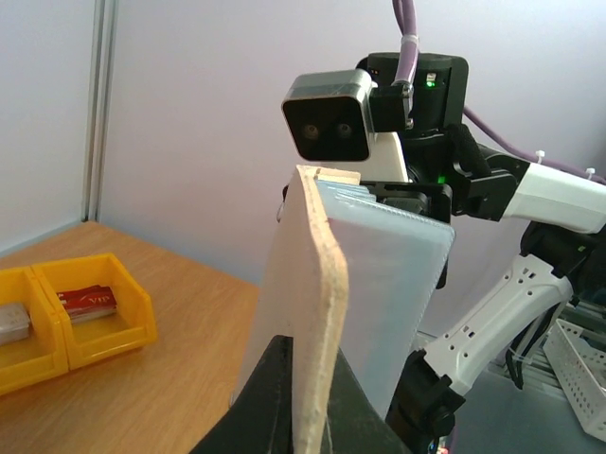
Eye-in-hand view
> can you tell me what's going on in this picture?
a black and white robot arm is on the right, a tall pale flat item stands up close in the middle, and yellow bins with a few items sit on a wooden surface at the left.
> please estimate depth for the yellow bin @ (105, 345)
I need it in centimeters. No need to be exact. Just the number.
51
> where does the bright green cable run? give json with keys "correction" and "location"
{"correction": "the cable is purple, not green", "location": "by the robot arm at the upper right"}
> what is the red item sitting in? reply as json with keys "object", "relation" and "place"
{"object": "red item", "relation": "in", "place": "yellow bin"}
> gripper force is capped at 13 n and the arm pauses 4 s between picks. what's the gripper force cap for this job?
the gripper force is capped at 13 n.
